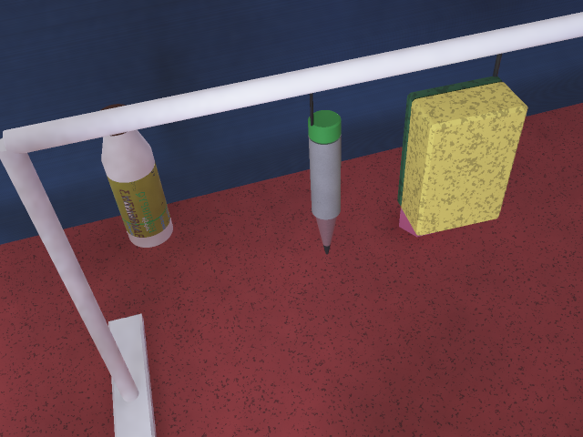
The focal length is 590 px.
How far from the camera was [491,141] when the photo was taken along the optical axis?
0.335 m

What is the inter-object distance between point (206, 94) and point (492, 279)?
0.356 metres

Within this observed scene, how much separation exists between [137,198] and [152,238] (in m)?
0.056

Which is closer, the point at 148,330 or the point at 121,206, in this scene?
the point at 148,330

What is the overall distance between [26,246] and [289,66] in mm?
361

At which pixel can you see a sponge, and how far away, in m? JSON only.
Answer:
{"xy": [458, 153], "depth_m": 0.335}

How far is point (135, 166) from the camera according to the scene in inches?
20.85

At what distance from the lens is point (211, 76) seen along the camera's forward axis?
688mm

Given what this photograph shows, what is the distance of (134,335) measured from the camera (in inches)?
20.08

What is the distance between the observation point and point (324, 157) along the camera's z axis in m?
0.347

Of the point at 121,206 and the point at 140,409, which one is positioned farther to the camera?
the point at 121,206

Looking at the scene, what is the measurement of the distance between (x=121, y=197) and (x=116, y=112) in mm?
270

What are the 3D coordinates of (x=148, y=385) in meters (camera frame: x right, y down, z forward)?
(-0.116, 0.136, 0.477)

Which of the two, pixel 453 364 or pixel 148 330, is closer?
pixel 453 364

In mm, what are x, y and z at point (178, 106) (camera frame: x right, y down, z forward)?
(-57, -57, 299)

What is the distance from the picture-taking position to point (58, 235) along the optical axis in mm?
335

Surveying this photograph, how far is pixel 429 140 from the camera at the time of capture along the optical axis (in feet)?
1.067

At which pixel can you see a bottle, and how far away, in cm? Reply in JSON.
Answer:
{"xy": [137, 187], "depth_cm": 54.4}

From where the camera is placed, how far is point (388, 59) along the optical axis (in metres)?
0.316

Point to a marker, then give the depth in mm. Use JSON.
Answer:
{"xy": [325, 171], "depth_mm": 354}
